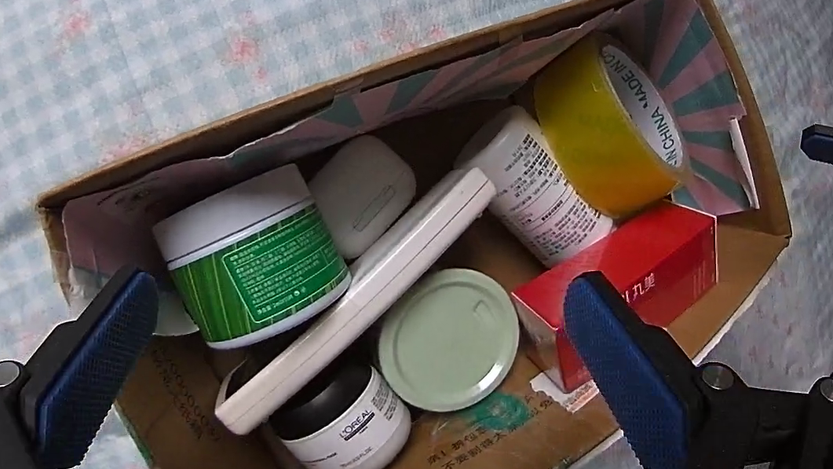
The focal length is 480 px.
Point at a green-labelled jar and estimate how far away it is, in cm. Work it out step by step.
Position in the image: (257, 254)
Edge pixels: (219, 191), (286, 329)
Apparent size = √((286 − 219)² + (329 − 191)²) = 153 px
True size ≈ 4.7 cm
Depth = focal length × true size / apparent size = 480 × 4.7 / 153 = 14.7 cm
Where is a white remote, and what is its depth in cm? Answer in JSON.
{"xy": [363, 298], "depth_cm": 16.0}
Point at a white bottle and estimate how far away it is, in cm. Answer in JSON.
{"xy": [542, 188], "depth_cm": 19.5}
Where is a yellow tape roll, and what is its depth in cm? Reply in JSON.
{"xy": [597, 125], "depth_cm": 18.5}
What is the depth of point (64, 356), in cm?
6.7
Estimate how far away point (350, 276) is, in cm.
16.4
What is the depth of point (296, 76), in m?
0.186
